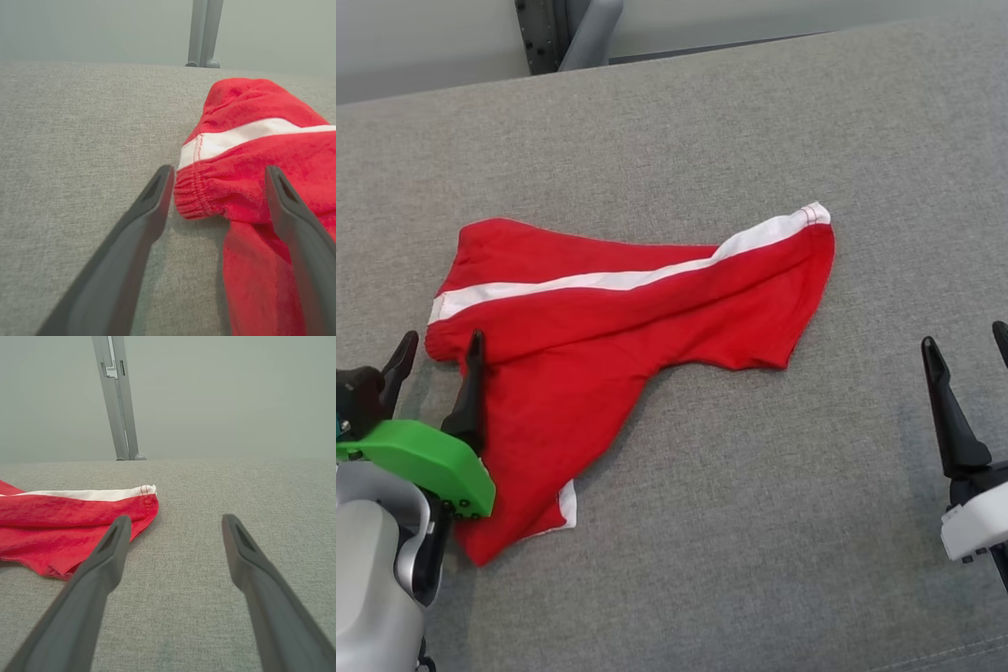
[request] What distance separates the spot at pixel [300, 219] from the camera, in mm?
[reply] The camera is 71 millimeters from the spot at pixel [300, 219].
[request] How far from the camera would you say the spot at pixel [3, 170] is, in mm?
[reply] Somewhere near 149 millimeters.
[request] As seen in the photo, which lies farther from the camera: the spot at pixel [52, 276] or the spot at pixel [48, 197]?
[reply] The farther one is the spot at pixel [48, 197].
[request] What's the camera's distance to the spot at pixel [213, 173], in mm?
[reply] It's 113 millimeters away.
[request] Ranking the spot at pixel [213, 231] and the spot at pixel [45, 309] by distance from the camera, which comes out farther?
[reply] It would be the spot at pixel [213, 231].
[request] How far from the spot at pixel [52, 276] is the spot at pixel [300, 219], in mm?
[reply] Estimated: 108 millimeters.
